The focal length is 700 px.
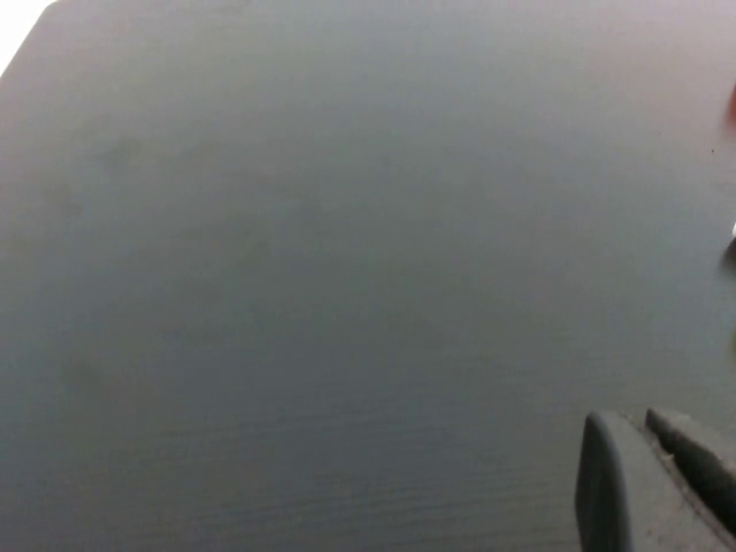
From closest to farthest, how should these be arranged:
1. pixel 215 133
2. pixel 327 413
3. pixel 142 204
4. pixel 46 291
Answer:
1. pixel 327 413
2. pixel 46 291
3. pixel 142 204
4. pixel 215 133

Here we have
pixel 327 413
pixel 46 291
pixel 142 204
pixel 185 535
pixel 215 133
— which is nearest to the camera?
pixel 185 535

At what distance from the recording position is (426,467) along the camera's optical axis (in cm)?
20.4

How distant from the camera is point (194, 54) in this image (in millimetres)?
439

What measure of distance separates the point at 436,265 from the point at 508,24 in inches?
11.30

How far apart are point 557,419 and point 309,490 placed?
0.080 metres

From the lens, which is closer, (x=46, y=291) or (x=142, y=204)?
(x=46, y=291)

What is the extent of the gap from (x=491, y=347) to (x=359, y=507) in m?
0.077

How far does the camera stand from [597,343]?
0.246 metres

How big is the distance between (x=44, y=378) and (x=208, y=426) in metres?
0.059

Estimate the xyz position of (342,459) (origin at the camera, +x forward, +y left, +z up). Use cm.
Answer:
(20.5, 0.8, -5.2)

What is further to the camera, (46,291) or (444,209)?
(444,209)

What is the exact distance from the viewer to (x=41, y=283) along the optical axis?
264 millimetres

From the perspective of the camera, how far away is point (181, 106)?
383 mm

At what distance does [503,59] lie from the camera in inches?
17.55

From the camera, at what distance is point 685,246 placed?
291 millimetres

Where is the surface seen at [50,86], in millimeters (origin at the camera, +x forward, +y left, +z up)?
(396, 180, 110)

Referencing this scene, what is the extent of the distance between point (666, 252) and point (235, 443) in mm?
189

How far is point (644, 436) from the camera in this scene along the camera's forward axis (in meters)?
0.102

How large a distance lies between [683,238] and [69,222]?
257 mm

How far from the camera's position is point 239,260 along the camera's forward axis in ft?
0.910

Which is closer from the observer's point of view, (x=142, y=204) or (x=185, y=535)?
(x=185, y=535)

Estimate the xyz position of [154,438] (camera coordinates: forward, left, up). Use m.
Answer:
(0.210, 0.064, -0.046)
